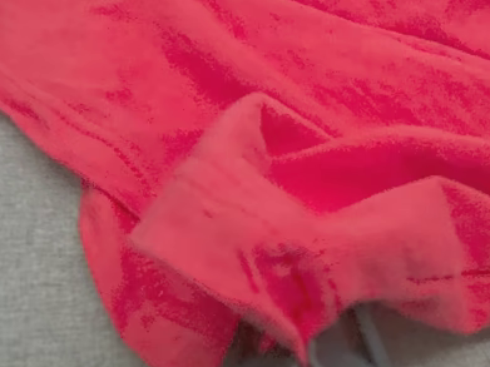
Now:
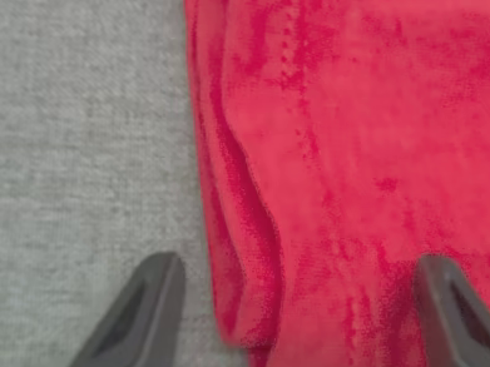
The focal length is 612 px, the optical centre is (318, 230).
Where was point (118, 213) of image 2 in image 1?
out of view
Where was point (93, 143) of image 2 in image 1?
out of view
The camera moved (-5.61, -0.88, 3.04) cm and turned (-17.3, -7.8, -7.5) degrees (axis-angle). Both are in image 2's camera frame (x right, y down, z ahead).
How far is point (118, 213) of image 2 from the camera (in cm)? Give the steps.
Match in image 1: out of view, so can't triangulate
Estimated depth ≈ 10.4 cm
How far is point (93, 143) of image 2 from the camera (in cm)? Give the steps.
Match in image 1: out of view, so can't triangulate
Estimated depth ≈ 10.9 cm
